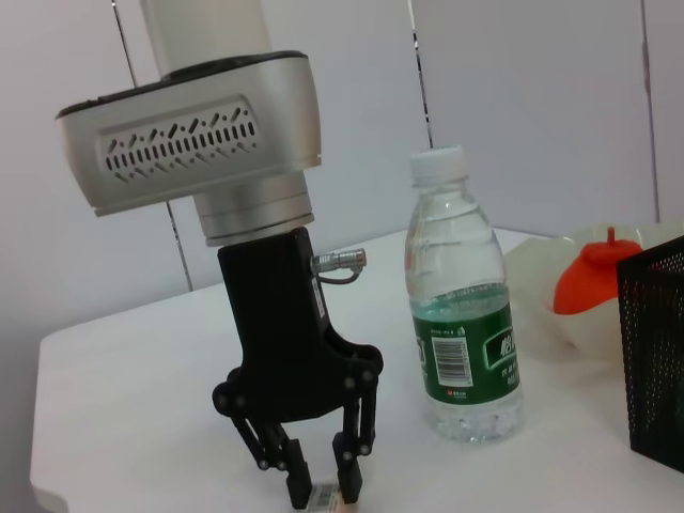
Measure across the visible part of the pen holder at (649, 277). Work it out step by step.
Actual size: about 11.2 cm
Opposite edges: (650, 249), (650, 457)
Size in the image = 457 - 249 = 208 px
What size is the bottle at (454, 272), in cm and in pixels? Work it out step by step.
Actual size: about 17.5 cm
Opposite edges: (436, 150), (480, 440)
Size in the image = sqrt((480 - 436)^2 + (440 - 150)^2) = 293 px
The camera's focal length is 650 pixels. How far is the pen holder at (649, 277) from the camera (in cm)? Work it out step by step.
Distance from the camera = focal length * actual size / size in the image = 650 * 11.2 / 208 = 35.0 cm
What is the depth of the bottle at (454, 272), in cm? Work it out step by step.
Distance from the camera = focal length * actual size / size in the image = 650 * 17.5 / 293 = 38.8 cm
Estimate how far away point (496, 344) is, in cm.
37.9
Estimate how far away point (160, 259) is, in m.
0.873
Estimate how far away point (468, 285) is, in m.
0.371
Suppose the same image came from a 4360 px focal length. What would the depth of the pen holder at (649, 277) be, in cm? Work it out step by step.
Distance from the camera = focal length * actual size / size in the image = 4360 * 11.2 / 208 = 234.8 cm
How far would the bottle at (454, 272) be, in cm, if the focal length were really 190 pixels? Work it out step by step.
Distance from the camera = focal length * actual size / size in the image = 190 * 17.5 / 293 = 11.3 cm
